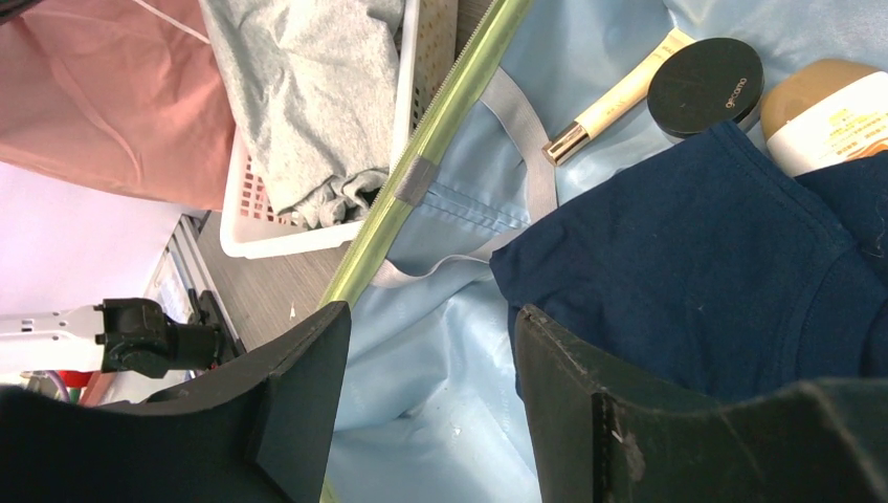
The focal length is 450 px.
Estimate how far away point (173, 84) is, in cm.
50.6
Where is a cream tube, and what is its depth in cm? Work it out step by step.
Location: (613, 100)
Edges: (551, 161), (688, 36)
Size in pixels = sqrt((688 - 551)^2 + (161 - 36)^2) = 185 px
Actual size ≈ 12.4 cm
Distance = focal length * actual size / size in pixels = 450 * 12.4 / 185 = 30.2 cm
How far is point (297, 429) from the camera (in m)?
0.096
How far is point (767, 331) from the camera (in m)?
0.225
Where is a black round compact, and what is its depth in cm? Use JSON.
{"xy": [704, 86], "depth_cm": 27.3}
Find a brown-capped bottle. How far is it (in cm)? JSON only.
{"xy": [827, 115], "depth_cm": 23.3}
